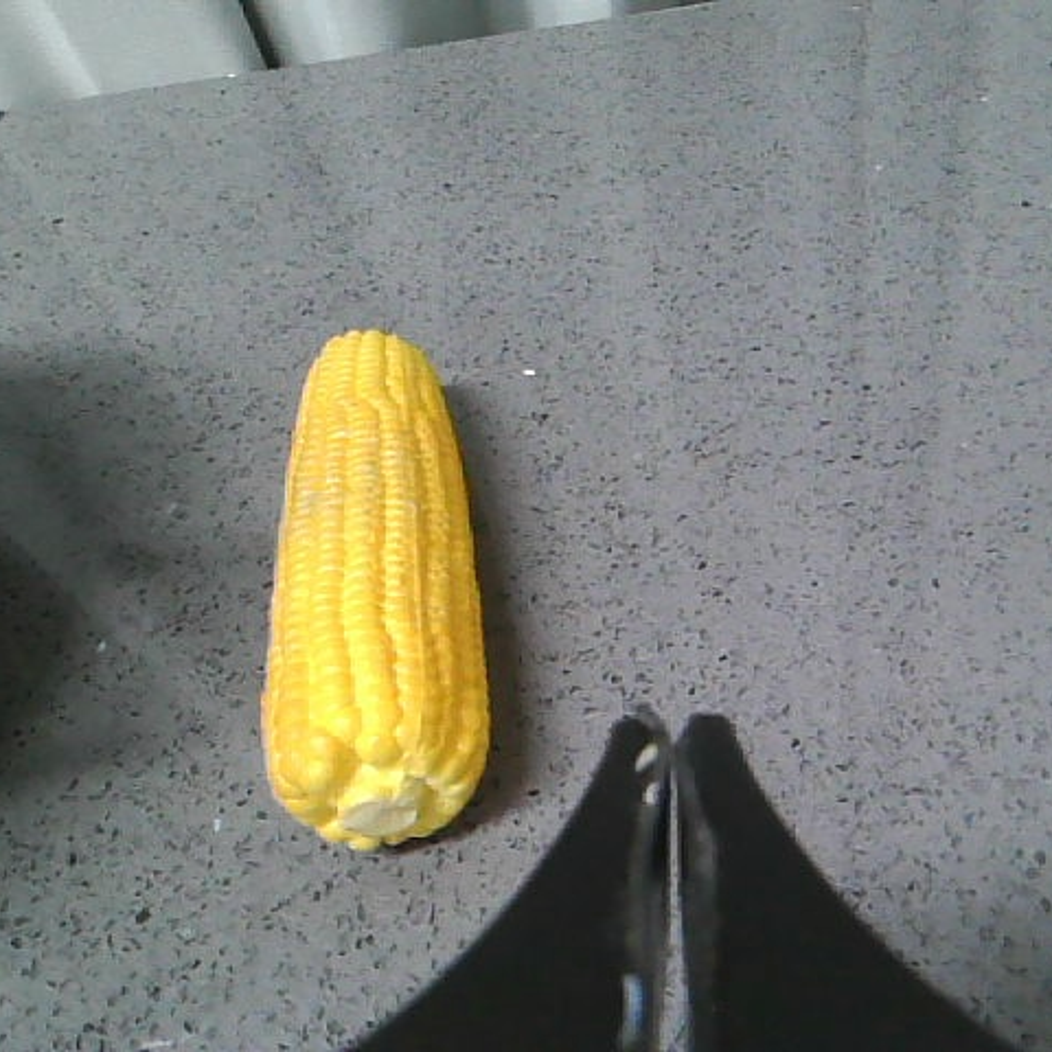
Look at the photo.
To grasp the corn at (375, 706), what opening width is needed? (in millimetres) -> The true width of the corn at (375, 706) is 47 millimetres.
